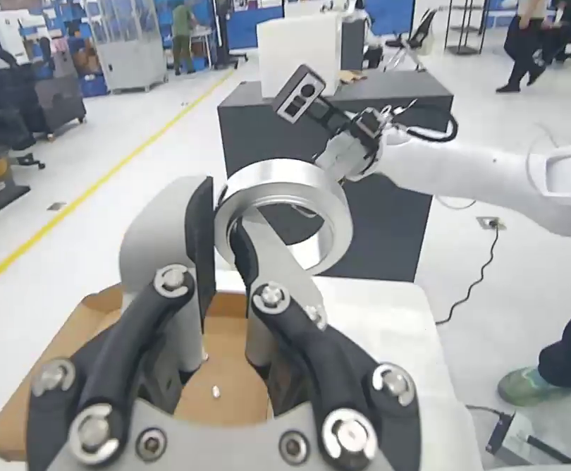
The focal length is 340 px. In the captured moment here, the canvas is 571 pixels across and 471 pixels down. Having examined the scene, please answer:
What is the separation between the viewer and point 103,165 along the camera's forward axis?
300.5 centimetres

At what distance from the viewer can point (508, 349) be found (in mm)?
1412

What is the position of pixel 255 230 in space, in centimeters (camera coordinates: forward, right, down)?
(12.0, -1.1, -0.2)

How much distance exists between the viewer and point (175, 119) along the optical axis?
403.7 centimetres

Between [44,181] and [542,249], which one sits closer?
[542,249]

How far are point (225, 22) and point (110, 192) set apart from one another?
5.00 m

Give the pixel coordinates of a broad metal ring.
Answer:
[275,178]

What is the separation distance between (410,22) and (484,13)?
106.7cm

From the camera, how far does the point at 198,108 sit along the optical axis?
173.02 inches

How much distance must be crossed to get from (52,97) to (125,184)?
206.5 centimetres

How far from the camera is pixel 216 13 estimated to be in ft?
18.59

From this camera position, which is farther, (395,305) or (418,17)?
(418,17)

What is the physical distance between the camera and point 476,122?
10.893 feet

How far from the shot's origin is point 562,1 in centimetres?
445.4

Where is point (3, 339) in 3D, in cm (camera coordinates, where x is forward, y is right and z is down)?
(141.8, -135.2, 51.8)

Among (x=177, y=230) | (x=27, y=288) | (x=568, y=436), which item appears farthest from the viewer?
(x=27, y=288)

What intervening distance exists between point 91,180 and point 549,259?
3.21m

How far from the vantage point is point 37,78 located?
10.980 ft
